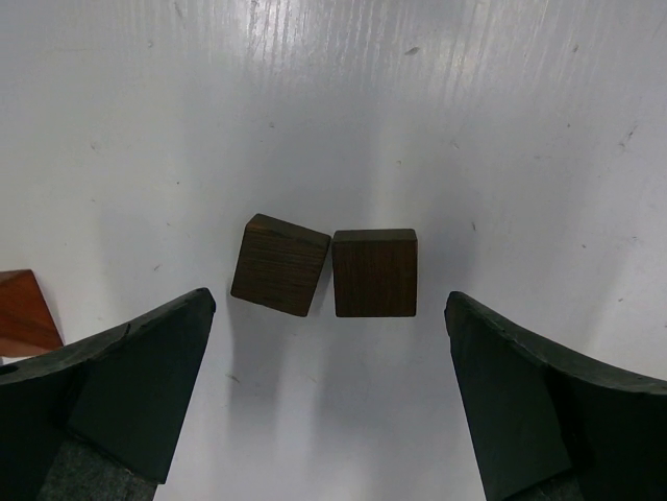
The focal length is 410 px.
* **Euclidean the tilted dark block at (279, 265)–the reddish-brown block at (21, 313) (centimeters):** 11.5
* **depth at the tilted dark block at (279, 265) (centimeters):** 14.7
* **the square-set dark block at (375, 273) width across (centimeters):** 2.9
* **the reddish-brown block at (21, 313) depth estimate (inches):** 6.6
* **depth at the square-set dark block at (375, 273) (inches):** 5.7
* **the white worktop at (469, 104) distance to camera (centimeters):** 13.5
